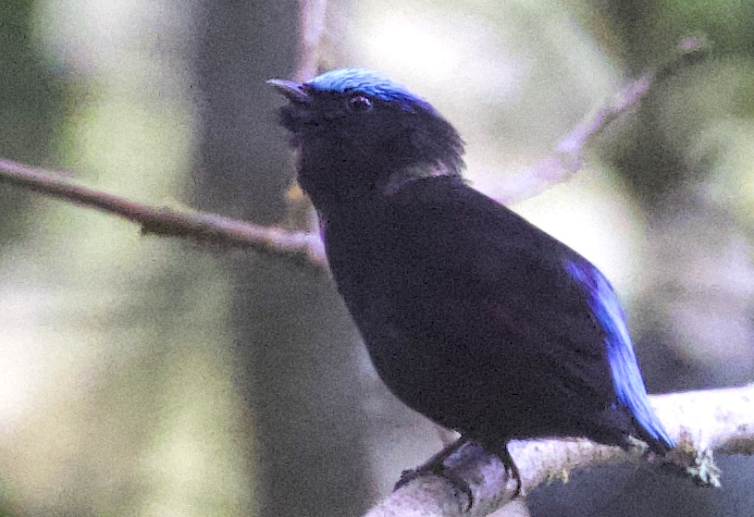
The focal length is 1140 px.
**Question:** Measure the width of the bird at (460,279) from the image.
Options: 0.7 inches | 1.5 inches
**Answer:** 1.5 inches

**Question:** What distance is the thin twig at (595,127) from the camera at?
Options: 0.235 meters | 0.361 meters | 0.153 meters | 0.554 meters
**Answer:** 0.235 meters

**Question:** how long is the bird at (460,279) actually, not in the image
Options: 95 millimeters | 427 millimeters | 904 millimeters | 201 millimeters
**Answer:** 95 millimeters

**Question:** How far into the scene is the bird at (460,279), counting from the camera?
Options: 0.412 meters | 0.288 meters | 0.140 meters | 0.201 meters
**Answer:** 0.201 meters

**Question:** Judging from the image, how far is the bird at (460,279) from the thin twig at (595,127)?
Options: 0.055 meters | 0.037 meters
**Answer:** 0.055 meters

